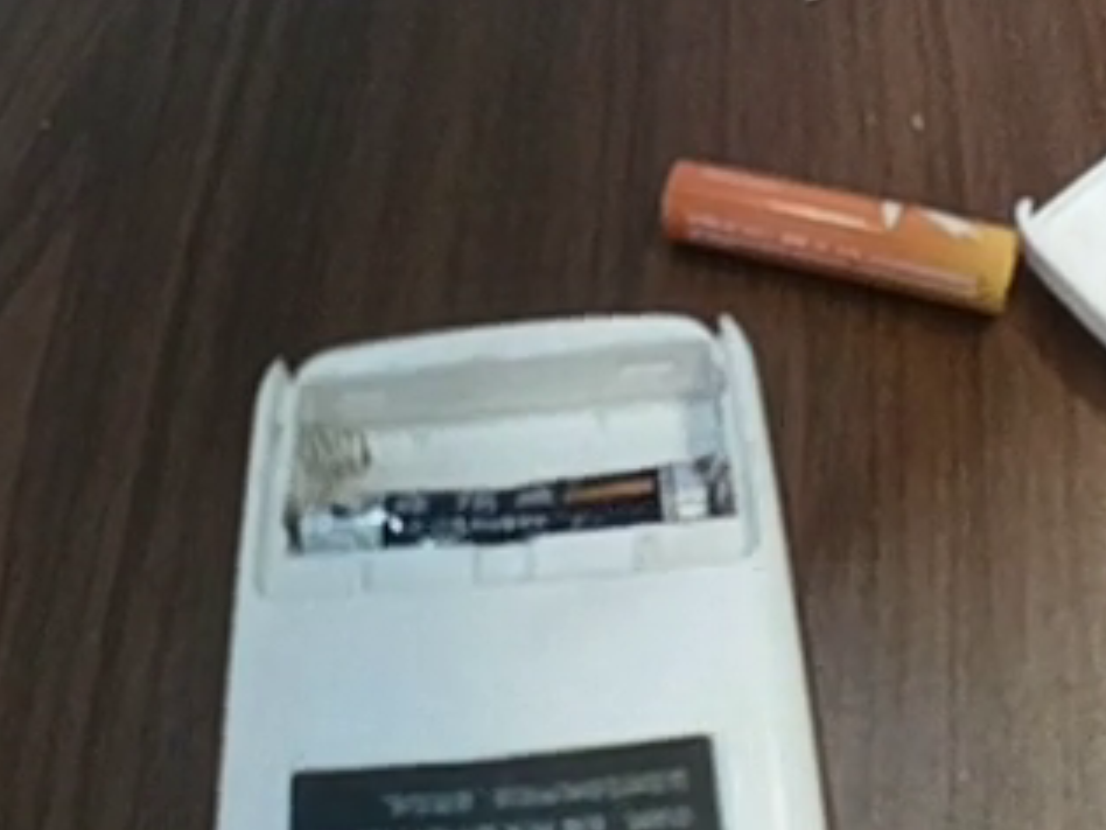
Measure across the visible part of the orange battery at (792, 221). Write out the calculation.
Real size: about 4.3 cm
Opposite edges: (662, 191), (1013, 273)
Size in the image = sqrt((1013 - 662)^2 + (273 - 191)^2) = 360 px
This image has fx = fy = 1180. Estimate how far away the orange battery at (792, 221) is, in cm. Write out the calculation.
Distance = focal length * real size / size in the image = 1180 * 4.3 / 360 = 14.1 cm
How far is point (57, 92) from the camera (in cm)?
20.0
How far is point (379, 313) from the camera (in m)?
0.15
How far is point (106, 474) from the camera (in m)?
0.15
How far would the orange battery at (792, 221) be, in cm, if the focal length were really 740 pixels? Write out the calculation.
Distance = focal length * real size / size in the image = 740 * 4.3 / 360 = 8.8 cm
